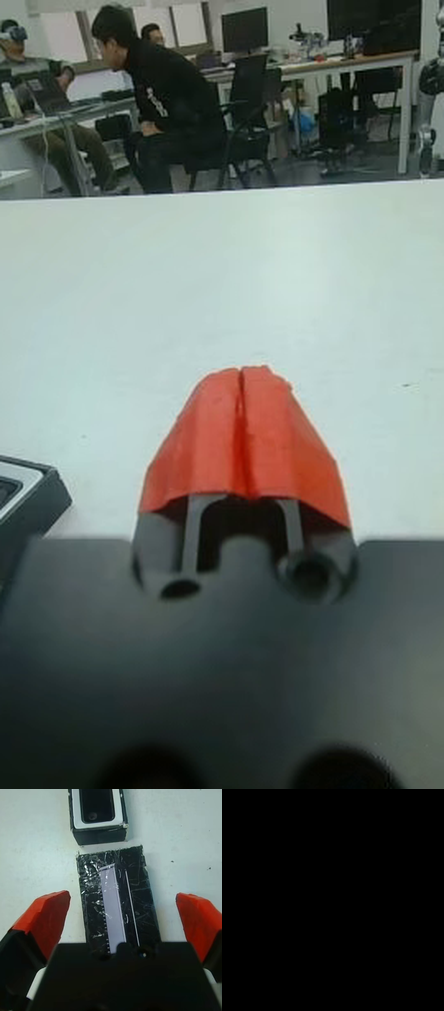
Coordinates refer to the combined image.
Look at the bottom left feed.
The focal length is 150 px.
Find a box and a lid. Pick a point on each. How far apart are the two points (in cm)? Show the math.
Box: pixel (98, 827), depth ≈ 12.9 cm
Lid: pixel (119, 899), depth ≈ 11.7 cm
Offset in the image plane ≈ 6.6 cm
Depth offset = 12.9 − 11.7 = 1.2 cm
Total distance = √(offset in the image plane² + depth offset²) = √(6.6² + 1.2²) = 6.7 cm
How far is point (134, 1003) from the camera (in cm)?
4.1
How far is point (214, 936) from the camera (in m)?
0.08
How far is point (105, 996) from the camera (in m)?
0.04
